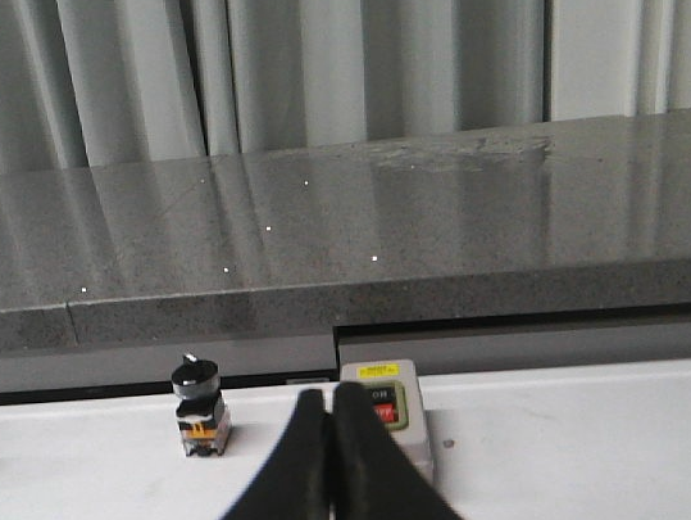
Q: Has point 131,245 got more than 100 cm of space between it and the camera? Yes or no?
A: no
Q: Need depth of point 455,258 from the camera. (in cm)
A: 53.9 cm, roughly.
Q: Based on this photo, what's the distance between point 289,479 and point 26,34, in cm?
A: I get 117.7 cm.
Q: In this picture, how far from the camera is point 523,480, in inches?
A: 16.6 in from the camera.
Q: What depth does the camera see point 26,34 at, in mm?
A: Depth: 1051 mm.
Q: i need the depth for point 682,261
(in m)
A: Around 0.494 m.
